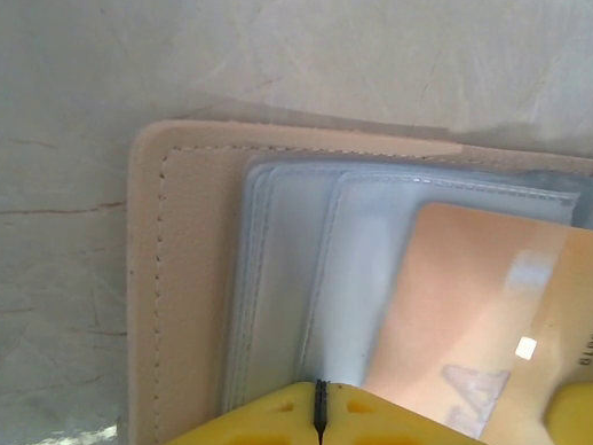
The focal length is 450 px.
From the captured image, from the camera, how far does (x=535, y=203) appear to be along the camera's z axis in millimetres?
94

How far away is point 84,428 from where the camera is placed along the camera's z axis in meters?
0.078

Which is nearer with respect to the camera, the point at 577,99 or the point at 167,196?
the point at 167,196

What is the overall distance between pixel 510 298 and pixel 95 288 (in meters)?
0.078

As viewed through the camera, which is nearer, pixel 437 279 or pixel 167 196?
pixel 167 196

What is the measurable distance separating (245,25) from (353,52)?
0.018 meters

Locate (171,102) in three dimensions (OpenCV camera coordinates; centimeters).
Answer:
(-1.7, -1.6, 6.2)

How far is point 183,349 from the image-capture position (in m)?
0.077

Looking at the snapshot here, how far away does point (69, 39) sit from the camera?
0.055 meters

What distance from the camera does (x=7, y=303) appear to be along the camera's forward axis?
0.211 ft

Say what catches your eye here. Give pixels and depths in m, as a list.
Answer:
- orange credit card (507, 307): 0.092 m

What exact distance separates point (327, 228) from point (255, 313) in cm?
2.0

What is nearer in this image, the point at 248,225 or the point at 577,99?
the point at 248,225

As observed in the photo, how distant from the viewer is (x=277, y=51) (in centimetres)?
6.6

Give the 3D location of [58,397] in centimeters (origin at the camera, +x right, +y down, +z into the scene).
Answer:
(-3.9, 2.8, 7.3)

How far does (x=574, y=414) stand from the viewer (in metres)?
0.096

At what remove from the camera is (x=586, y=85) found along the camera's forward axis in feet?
0.311

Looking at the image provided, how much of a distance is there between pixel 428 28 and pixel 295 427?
68 millimetres
